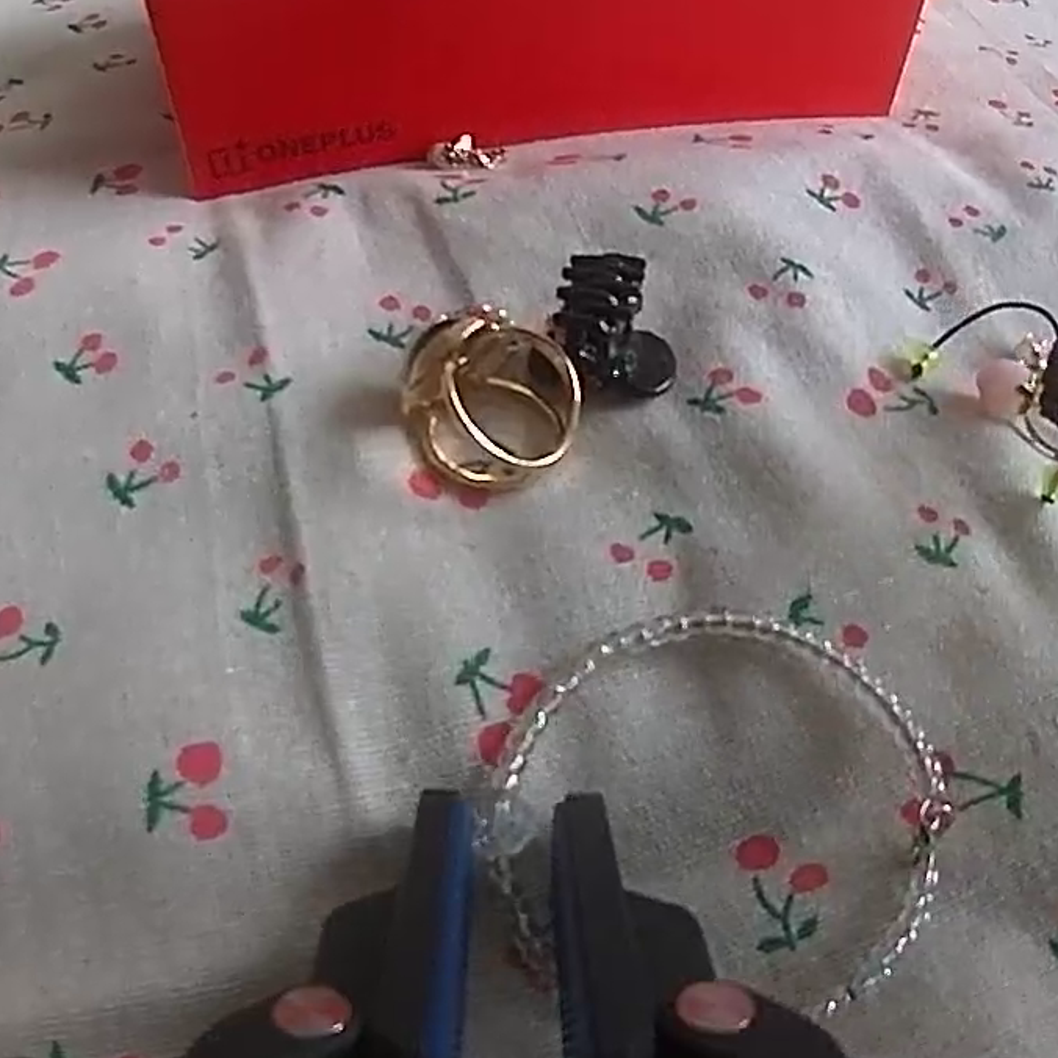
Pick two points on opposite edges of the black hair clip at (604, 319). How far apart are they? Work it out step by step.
Physical span: about 2.6 cm
Edges: (583, 254), (630, 400)
Span in pixels = sqrt((630 - 583)^2 + (400 - 254)^2) = 153 px
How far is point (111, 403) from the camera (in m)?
0.154
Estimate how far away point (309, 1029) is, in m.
0.075
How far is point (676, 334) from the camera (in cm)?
16.6
